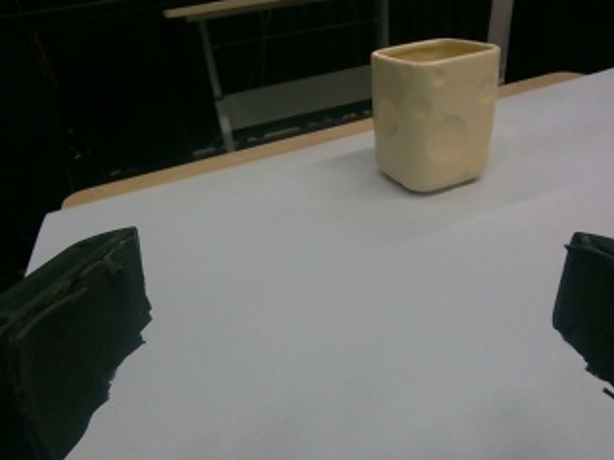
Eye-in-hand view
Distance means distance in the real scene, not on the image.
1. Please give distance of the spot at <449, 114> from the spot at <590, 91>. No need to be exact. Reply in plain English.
It's about 36 cm.
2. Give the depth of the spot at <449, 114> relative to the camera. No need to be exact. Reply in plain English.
That's 32 cm.
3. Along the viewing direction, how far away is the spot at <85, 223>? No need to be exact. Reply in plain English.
40 cm or so.
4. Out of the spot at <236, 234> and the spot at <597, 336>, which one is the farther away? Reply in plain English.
The spot at <236, 234> is further away.
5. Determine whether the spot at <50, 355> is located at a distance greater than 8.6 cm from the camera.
No
